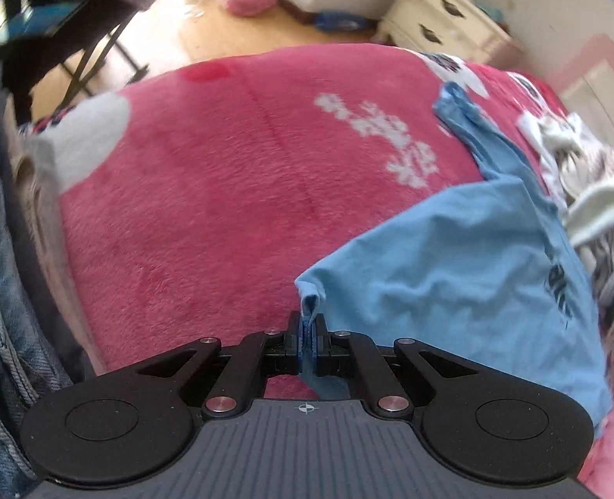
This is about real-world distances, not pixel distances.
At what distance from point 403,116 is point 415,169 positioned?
6.8cm

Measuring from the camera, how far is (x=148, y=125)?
0.17m

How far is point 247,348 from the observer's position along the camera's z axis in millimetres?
87

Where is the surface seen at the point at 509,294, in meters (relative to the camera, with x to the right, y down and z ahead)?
(0.209, 0.046, 0.247)

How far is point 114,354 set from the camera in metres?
0.13

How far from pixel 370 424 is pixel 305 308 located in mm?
88

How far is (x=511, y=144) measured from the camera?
0.32m

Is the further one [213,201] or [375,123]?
[375,123]

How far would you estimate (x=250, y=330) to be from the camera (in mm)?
162

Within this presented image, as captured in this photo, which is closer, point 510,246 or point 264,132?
point 264,132

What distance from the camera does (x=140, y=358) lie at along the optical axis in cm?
13.6

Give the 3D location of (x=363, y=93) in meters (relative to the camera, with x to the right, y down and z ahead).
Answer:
(0.057, -0.158, 0.263)

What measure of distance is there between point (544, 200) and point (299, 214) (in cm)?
41.3

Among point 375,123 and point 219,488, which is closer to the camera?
point 219,488

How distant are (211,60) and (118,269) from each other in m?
0.20

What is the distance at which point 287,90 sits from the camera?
0.751ft

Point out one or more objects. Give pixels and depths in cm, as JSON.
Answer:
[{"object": "pink blanket", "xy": [213, 213], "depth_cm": 17.5}, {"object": "light blue shirt", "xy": [454, 260], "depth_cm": 22.6}]

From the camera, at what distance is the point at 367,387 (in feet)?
0.22
